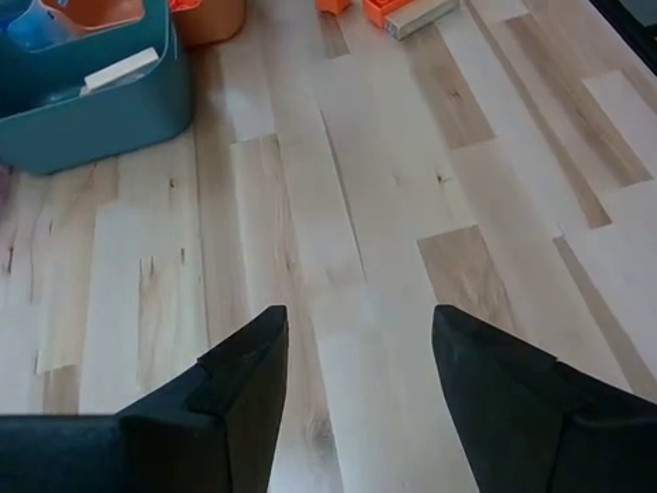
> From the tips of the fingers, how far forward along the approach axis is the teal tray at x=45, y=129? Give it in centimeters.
29.2 cm.
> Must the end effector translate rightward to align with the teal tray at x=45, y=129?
No.
